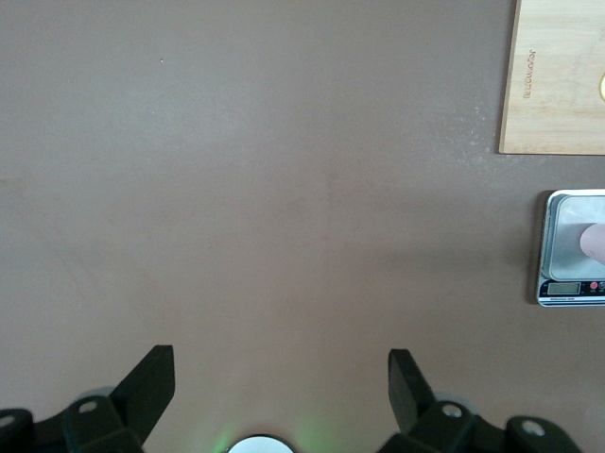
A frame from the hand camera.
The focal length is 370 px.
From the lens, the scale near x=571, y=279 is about 24.1 in away.
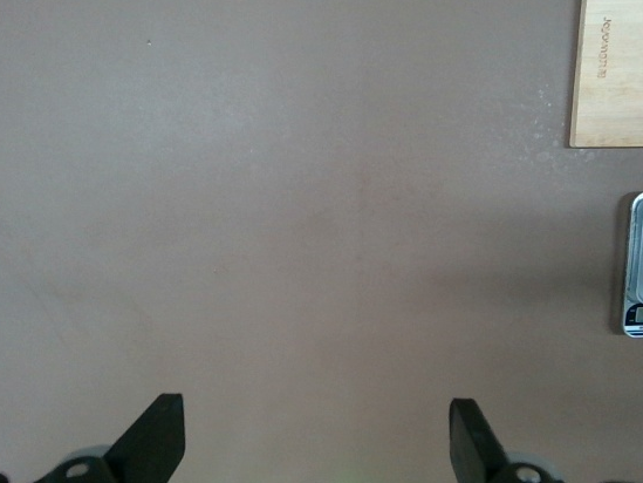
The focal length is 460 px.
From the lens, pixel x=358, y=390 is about 26.4 in away.
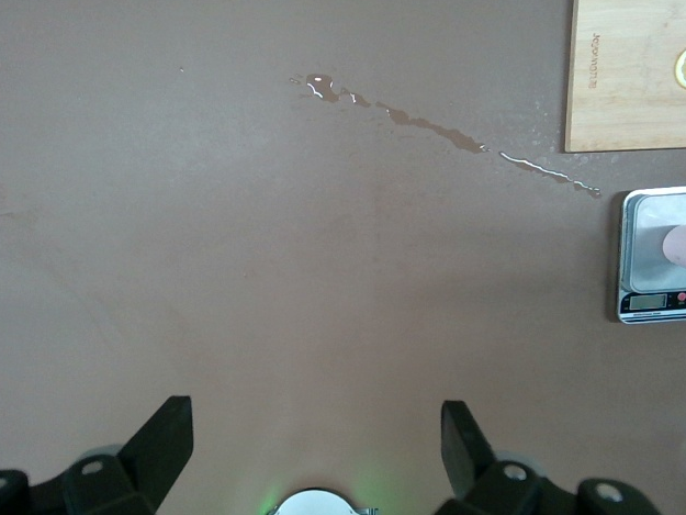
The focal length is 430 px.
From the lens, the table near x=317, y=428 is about 28.0 in away.
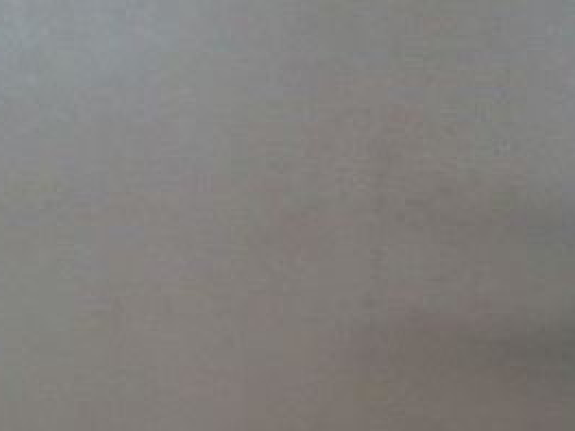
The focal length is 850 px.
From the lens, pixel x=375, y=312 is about 24.9 in away.
